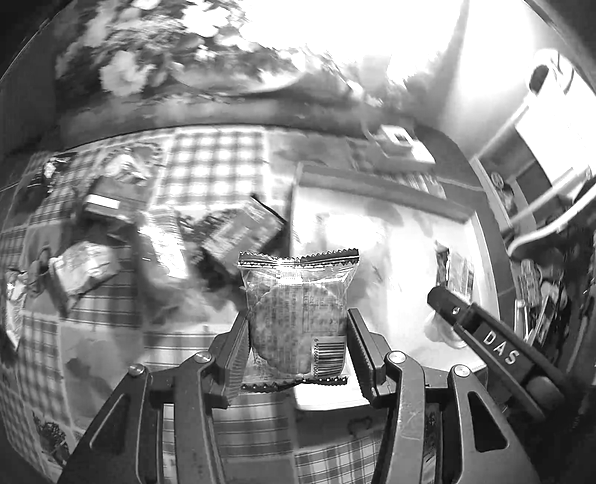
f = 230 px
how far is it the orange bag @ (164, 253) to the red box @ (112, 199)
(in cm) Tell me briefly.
The distance is about 9.3 cm.
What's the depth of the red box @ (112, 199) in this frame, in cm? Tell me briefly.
The red box @ (112, 199) sits about 16.0 cm away.
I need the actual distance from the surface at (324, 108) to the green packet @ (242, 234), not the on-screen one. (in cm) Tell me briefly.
My estimate is 22.1 cm.
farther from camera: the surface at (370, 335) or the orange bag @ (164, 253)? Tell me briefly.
The farther one is the orange bag @ (164, 253).
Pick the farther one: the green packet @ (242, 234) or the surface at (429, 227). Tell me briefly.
That's the surface at (429, 227).
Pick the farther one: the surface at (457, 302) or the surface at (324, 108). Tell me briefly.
The surface at (324, 108).
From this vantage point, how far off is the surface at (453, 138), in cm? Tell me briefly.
The depth is 42.9 cm.
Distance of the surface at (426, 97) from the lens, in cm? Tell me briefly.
25.1 cm.
